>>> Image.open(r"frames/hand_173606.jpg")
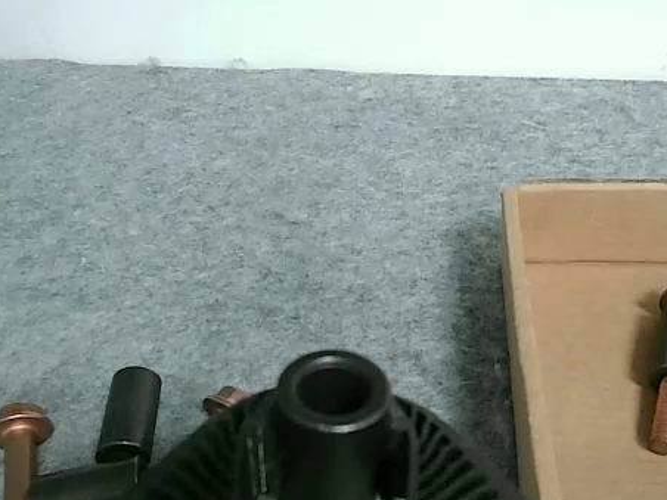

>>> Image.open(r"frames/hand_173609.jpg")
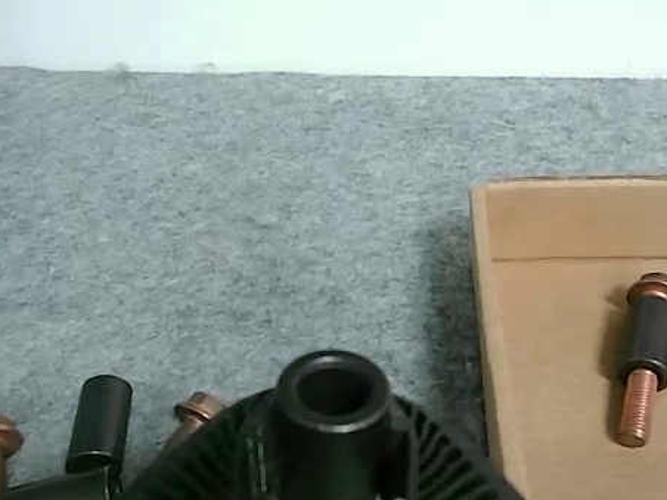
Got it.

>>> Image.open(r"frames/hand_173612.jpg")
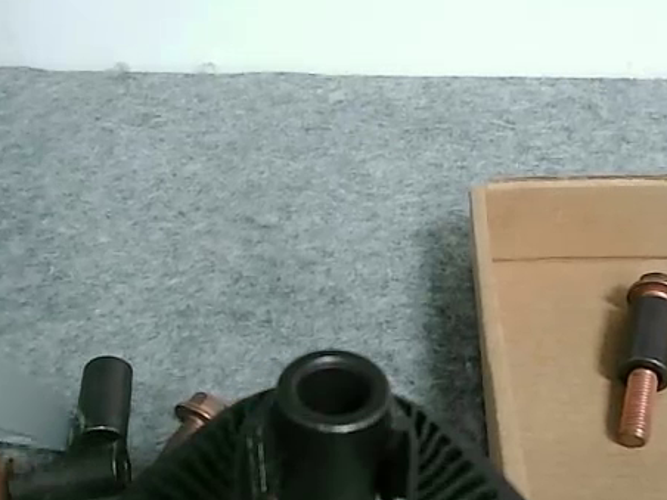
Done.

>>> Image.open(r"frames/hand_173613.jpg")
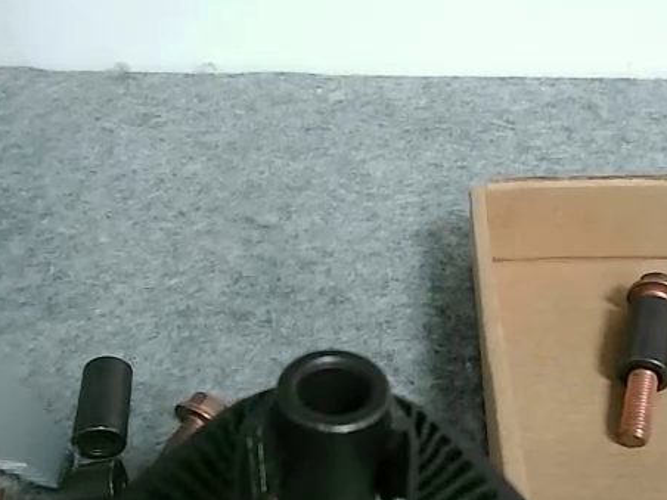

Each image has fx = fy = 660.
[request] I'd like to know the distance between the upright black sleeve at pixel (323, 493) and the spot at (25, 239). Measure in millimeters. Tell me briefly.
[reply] Roughly 273 mm.
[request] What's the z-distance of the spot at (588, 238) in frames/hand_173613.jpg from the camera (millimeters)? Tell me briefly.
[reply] I'd say 280 mm.
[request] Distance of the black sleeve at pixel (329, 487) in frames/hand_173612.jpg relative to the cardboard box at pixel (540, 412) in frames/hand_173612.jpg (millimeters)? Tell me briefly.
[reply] About 138 mm.
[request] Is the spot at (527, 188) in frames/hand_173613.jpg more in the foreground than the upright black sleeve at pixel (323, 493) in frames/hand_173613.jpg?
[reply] nope
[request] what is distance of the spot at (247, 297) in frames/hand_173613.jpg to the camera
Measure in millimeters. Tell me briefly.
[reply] Around 291 mm.
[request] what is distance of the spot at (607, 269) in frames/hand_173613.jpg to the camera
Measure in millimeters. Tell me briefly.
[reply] Its depth is about 282 mm.
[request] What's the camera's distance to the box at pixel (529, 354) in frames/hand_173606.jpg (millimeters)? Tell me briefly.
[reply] The box at pixel (529, 354) in frames/hand_173606.jpg sits about 202 mm away.
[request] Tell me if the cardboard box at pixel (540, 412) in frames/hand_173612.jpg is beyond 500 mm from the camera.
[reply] nope
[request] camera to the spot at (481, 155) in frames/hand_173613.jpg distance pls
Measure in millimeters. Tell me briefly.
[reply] The depth is 363 mm.
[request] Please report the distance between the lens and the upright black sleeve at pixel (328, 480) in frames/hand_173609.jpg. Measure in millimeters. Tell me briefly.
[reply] About 112 mm from the camera.
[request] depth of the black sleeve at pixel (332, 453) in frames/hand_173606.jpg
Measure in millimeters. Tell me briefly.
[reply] Roughly 109 mm.
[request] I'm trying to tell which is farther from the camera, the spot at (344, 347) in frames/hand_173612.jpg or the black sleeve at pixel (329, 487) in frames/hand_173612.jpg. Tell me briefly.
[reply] I'd go with the spot at (344, 347) in frames/hand_173612.jpg.
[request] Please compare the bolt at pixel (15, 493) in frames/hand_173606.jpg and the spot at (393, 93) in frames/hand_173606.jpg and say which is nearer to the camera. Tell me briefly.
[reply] Pretty sure it's the bolt at pixel (15, 493) in frames/hand_173606.jpg.
